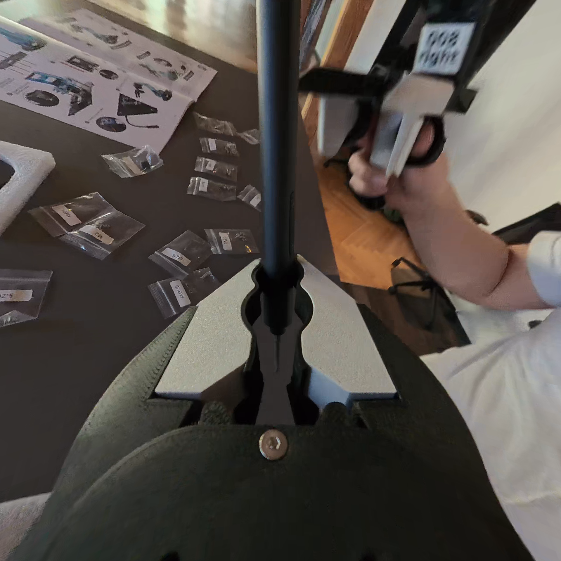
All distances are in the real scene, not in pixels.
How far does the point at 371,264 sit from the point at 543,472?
2058 mm

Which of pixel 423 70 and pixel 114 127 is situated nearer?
pixel 423 70

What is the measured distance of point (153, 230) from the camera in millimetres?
262

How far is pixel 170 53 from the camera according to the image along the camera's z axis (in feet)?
1.764

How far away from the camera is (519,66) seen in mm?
1895

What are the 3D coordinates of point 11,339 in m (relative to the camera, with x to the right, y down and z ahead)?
(-0.193, 0.042, 0.169)

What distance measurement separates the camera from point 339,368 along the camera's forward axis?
7.0cm

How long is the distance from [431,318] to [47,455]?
2290mm

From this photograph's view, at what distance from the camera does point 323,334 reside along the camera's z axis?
82 mm

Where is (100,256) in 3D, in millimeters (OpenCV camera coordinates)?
(-172, -23, 224)

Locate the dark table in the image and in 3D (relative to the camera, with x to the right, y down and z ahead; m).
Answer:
(76, 334), at (-0.160, 0.042, 0.184)

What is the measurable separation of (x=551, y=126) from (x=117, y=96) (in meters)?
2.624

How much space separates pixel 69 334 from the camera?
0.182 m

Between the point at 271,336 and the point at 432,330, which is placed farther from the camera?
the point at 432,330

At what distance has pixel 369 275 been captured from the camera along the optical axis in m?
2.048

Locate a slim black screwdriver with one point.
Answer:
(275, 152)

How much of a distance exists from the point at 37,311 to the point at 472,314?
252.2 centimetres

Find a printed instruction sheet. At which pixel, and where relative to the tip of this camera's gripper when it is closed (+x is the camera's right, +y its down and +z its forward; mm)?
(91, 79), offset (-287, -292, 205)

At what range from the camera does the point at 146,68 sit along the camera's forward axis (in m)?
0.453

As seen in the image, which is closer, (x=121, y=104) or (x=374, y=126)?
(x=374, y=126)
